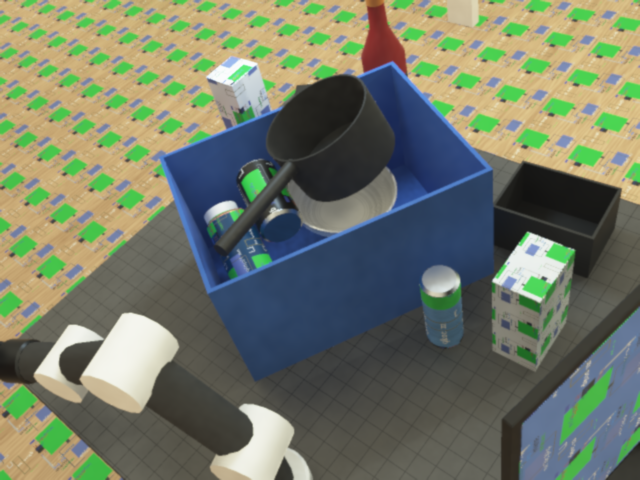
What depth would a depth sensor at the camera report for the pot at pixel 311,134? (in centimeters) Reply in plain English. Close to 107.5 cm.
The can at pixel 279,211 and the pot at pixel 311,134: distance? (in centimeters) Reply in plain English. Around 18.6 cm, point to point.
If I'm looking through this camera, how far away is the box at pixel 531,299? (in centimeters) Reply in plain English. I'd estimate 80.4 cm.
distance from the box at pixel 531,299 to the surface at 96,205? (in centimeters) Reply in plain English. That's roughly 215.2 cm.
